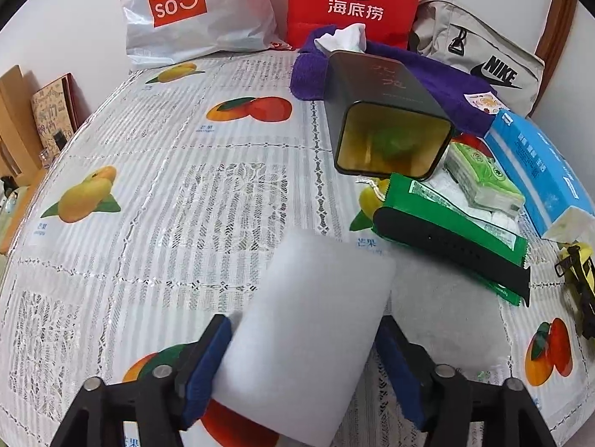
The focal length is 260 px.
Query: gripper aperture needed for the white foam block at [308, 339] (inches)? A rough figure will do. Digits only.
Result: 2
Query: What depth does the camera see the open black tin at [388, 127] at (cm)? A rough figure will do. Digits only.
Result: 15
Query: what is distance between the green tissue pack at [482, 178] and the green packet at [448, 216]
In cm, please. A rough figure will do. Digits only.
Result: 5
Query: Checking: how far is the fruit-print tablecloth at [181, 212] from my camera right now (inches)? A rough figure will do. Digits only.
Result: 6
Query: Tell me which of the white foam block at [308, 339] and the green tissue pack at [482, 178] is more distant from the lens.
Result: green tissue pack
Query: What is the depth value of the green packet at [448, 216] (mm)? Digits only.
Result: 154
